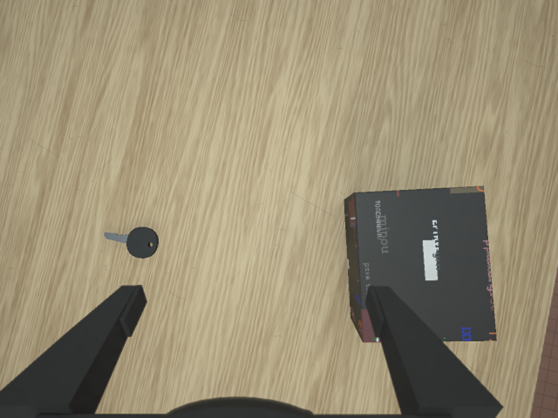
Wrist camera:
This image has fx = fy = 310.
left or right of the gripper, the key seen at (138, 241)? The key seen at (138, 241)? left.
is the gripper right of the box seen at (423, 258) no
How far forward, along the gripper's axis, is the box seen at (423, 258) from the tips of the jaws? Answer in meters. Looks like 0.046 meters.
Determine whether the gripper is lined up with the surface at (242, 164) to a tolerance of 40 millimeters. yes
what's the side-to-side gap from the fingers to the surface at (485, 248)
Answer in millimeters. Just about 132 millimeters right.
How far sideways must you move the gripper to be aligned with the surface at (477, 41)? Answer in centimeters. Approximately 16.5 centimeters right.
